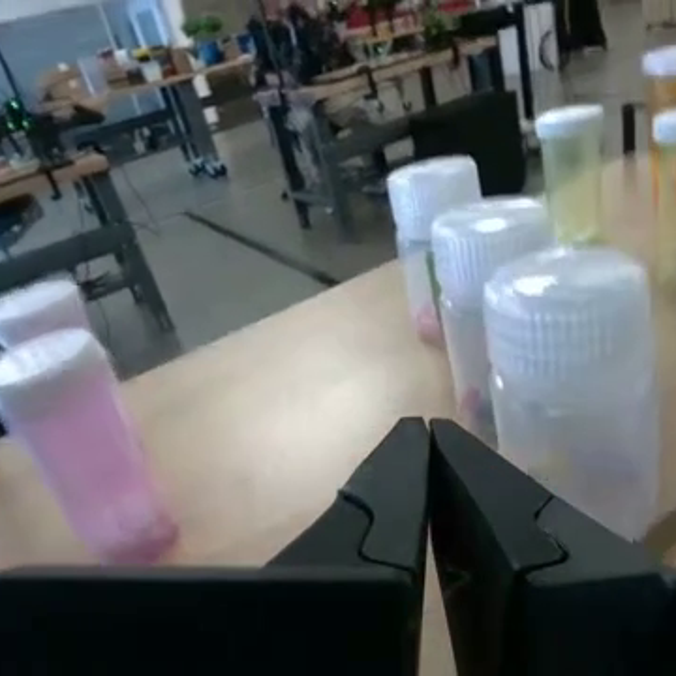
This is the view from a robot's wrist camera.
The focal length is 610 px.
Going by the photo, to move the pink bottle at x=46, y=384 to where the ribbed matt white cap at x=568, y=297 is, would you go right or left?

right

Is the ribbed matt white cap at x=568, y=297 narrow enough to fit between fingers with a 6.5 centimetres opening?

yes

